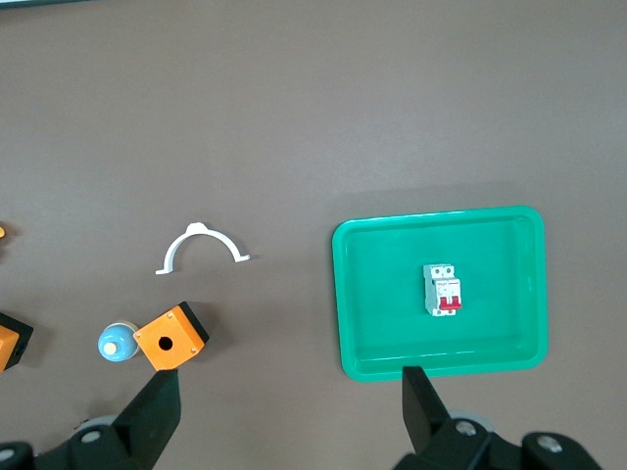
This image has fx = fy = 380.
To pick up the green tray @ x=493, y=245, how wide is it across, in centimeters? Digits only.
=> 32.7
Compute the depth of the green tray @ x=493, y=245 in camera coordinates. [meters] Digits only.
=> 0.612
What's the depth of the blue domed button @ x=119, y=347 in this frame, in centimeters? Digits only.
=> 59.3
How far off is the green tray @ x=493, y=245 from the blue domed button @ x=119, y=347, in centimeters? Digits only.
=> 61.9
